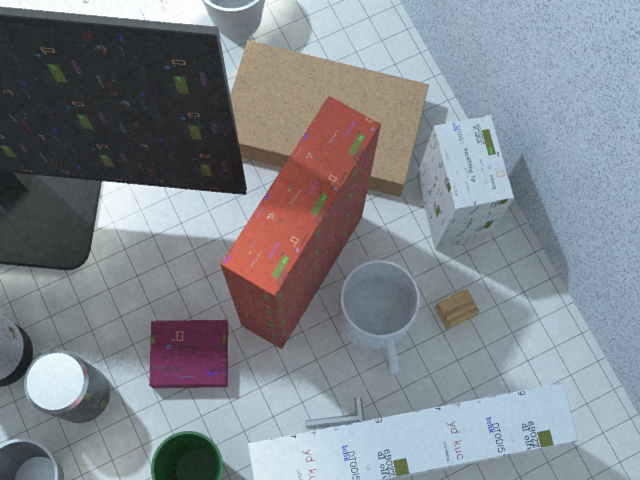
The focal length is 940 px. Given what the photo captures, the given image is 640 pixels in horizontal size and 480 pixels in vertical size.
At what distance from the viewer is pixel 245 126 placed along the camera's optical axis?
1126mm

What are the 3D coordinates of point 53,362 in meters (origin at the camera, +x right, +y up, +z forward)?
(-0.275, -0.126, 0.973)

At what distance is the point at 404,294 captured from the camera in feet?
3.661

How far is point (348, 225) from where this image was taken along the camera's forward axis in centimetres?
105.7

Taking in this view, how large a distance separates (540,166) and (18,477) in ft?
2.217

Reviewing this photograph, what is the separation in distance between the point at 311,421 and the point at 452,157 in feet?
1.111

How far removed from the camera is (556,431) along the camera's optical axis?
879 mm

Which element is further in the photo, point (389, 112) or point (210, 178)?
point (389, 112)

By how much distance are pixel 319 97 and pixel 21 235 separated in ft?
1.289

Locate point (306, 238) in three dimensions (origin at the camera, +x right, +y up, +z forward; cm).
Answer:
(-1.2, 0.1, 83.4)

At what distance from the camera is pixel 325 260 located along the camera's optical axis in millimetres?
1031

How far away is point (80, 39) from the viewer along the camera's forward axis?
0.712m

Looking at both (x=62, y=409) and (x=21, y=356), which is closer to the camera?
(x=62, y=409)

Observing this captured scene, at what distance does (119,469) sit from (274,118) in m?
0.444

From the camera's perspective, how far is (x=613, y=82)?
0.807m

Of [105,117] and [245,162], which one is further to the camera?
[245,162]

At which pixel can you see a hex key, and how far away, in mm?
[339,418], 1075 mm

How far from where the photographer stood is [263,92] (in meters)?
1.139

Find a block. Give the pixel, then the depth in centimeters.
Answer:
[456,309], 108.5 centimeters
